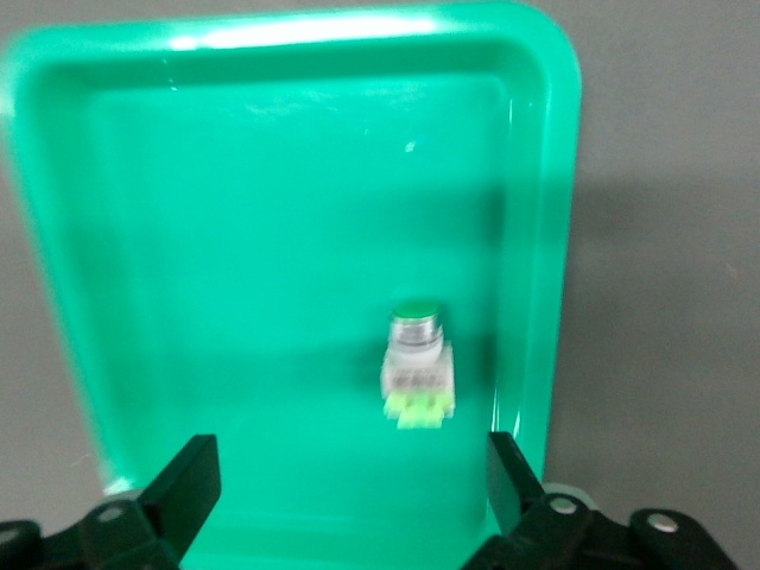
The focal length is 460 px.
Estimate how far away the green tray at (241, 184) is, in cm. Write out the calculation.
True size ~ 26.2 cm
Edge pixels: (53, 300), (562, 281)
Size in the image = sqrt((562 - 53)**2 + (300 - 281)**2) = 509 px
Depth = focal length * true size / size in the image = 460 * 26.2 / 509 = 23.7 cm
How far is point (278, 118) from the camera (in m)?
0.234
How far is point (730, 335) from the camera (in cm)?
25.3
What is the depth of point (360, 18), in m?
0.193
